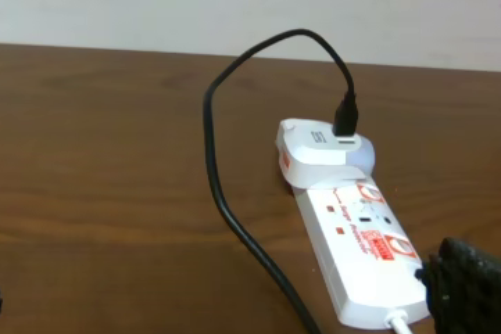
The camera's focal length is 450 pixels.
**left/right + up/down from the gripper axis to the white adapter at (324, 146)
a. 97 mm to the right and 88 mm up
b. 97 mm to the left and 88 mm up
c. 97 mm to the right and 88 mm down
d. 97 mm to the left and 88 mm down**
c. 97 mm to the right and 88 mm down

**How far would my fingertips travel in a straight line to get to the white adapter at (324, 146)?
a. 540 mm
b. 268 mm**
b. 268 mm

